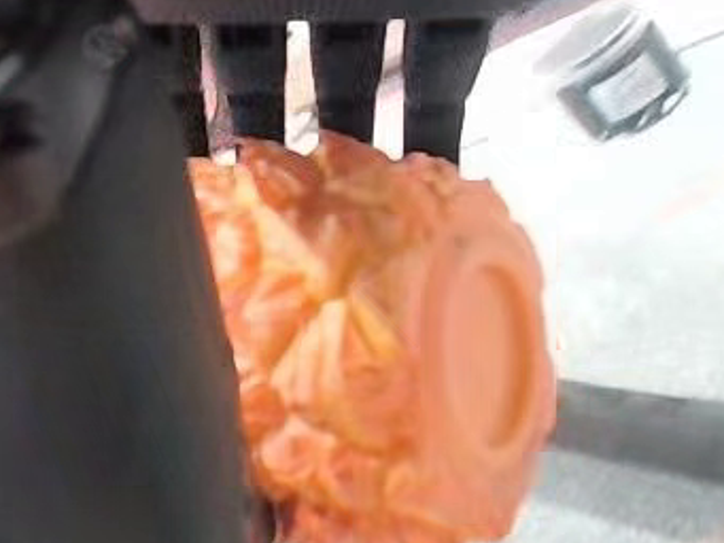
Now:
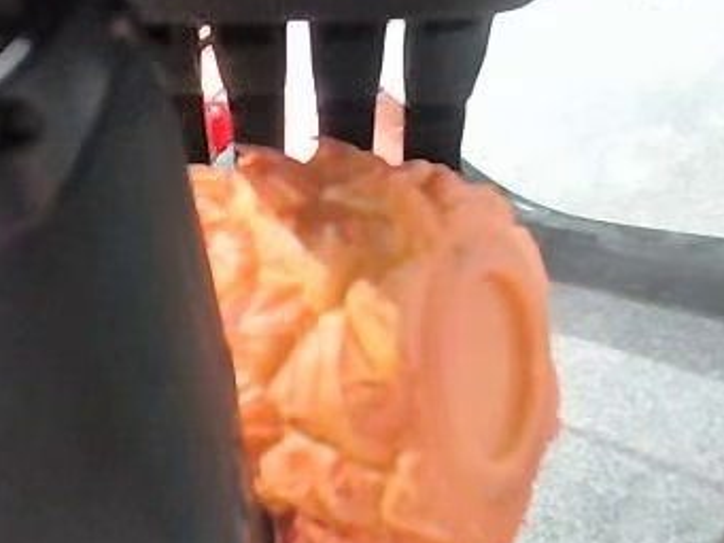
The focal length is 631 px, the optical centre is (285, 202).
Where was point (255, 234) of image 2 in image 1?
moved
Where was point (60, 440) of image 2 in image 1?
on the gripper
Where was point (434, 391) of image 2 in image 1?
moved
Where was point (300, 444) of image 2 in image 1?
moved
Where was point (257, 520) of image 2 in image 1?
on the gripper
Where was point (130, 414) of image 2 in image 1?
on the gripper
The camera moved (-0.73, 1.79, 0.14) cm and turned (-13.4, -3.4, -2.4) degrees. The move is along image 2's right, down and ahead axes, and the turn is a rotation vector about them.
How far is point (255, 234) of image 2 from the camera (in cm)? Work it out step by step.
Same point in image 1: it moved, so can't triangulate
Depth ≈ 10.3 cm
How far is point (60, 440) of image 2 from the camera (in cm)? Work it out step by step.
Same point in image 1: it moves with the camera, so can't triangulate
Depth ≈ 5.7 cm
